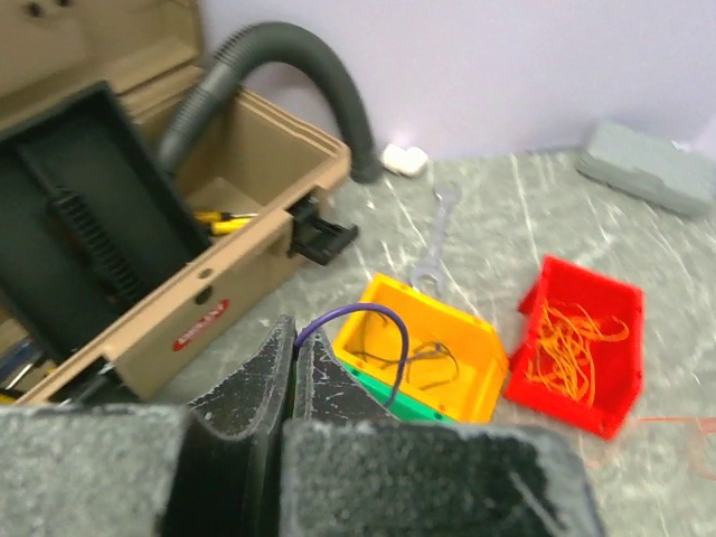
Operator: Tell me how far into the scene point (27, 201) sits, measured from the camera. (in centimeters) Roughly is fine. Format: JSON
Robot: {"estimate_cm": 44}
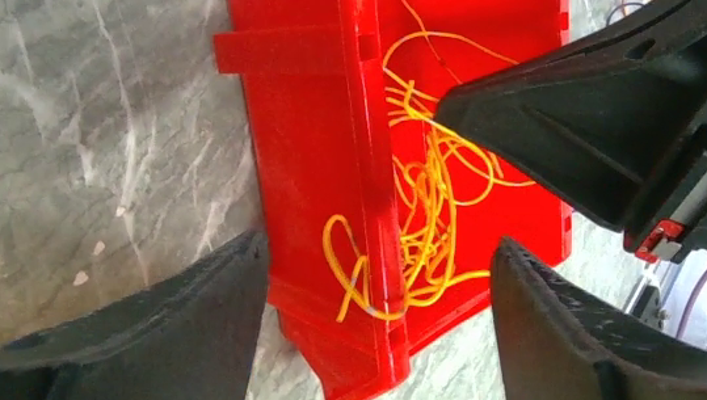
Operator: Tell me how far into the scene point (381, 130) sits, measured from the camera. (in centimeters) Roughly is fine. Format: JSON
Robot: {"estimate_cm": 16}
